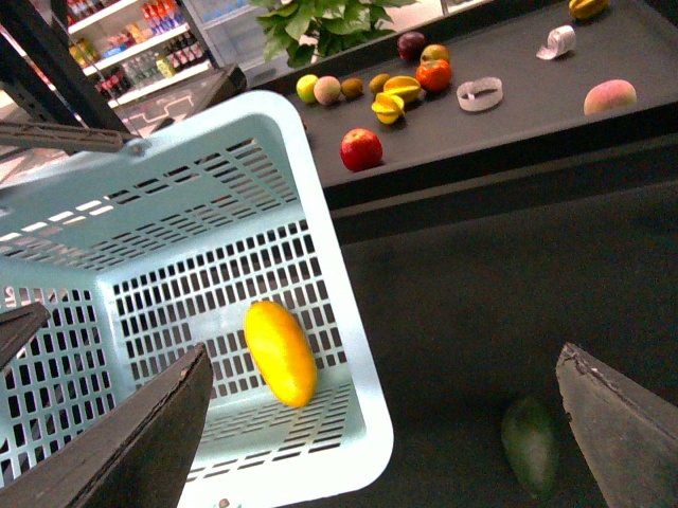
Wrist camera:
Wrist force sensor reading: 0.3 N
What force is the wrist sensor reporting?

0.3 N

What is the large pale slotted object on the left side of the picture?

It is a plastic basket or crate.

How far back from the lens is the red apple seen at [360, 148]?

918mm

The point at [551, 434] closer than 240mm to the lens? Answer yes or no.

no

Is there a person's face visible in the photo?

No, there is no face in view.

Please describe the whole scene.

The view looks past two dark gripper fingers at what seems to be a shop. A dark counter or shelf holds various colourful fruits, and more items stand nearby. Shelves of blurry goods and some green leaves are in the background.

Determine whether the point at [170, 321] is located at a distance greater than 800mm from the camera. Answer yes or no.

no

